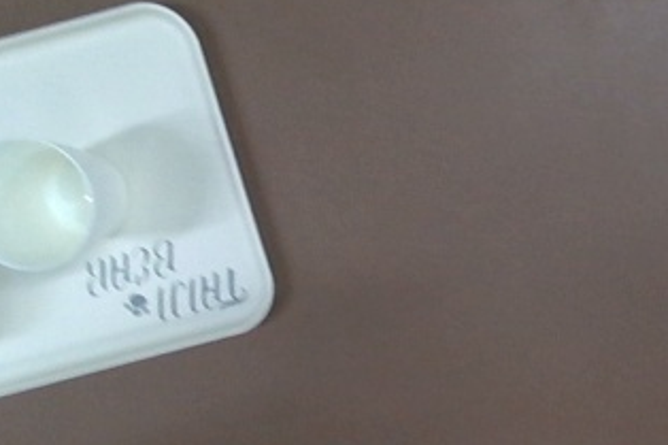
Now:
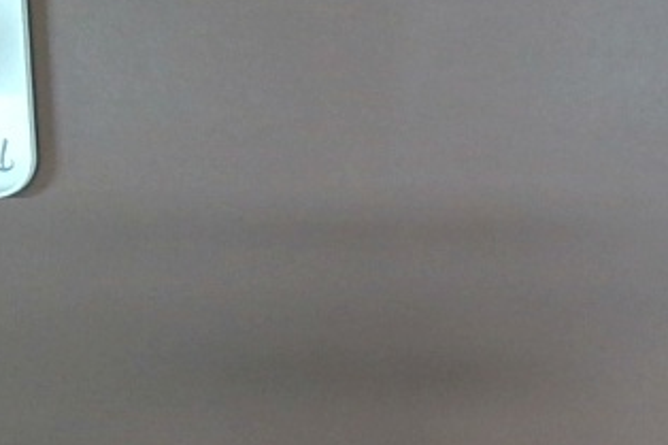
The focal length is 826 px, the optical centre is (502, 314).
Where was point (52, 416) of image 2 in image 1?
out of view
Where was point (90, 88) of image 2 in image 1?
[309, 186]
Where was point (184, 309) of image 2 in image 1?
[466, 377]
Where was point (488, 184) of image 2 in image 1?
out of view
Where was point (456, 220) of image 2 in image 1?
out of view
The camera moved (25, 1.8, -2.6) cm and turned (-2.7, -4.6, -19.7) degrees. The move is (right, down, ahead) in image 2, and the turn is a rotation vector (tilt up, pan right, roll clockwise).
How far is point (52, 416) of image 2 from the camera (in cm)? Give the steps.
Same point in image 1: out of view, so can't triangulate
Depth by eye ≈ 64.8 cm
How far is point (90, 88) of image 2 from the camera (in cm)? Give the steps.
Same point in image 1: (309, 186)
Lens distortion: small
With the camera's turn undone = (309, 186) rotated by (2.7, 4.6, 19.7) degrees = (435, 102)
Parallax in x = 435 - 90 = 345 px
Pixels from centre = 435 - 502 = -67 px
Depth = (focal length · move right - pixels from centre · move ahead) / parallax = (826 · 25 - (-67) · (-2.6)) / 345 = (20650 - 174.2) / 345 = 20475.8 / 345 = 59.4 cm
